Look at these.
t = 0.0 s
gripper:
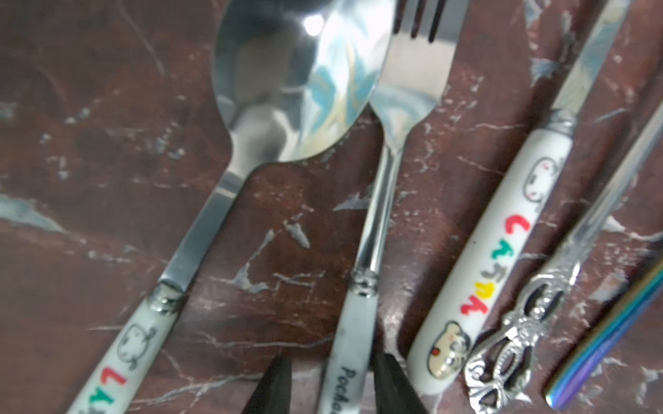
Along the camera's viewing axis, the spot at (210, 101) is 7.6 cm out.
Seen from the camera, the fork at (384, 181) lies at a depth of 8.2 cm.
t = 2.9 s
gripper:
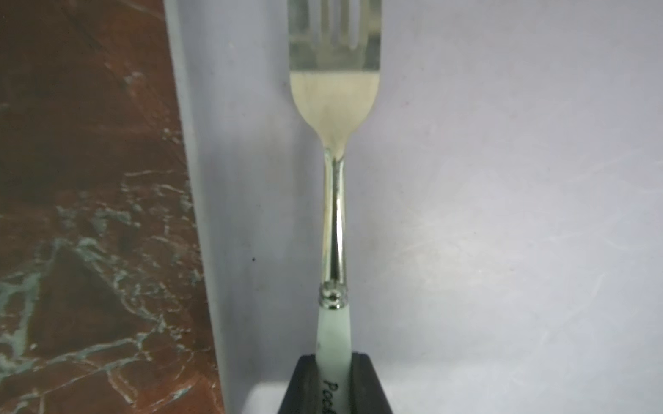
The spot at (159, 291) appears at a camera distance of 10.4 cm.
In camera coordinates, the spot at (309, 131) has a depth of 8.8 cm.
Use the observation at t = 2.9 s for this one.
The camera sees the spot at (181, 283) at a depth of 10.3 cm.
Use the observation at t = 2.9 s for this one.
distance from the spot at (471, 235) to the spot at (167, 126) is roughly 10.5 cm
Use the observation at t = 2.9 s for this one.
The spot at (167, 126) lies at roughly 9.0 cm from the camera.
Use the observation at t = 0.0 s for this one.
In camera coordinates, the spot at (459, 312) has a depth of 8.4 cm.
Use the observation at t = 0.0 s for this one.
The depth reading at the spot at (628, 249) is 9.5 cm.
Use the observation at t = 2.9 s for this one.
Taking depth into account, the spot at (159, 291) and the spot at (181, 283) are 0.9 cm apart.
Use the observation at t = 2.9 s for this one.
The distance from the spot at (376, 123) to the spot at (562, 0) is 6.1 cm.
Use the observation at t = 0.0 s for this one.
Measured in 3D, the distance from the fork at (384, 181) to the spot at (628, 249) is 8.8 cm.
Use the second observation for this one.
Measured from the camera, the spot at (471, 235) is 9.7 cm away.
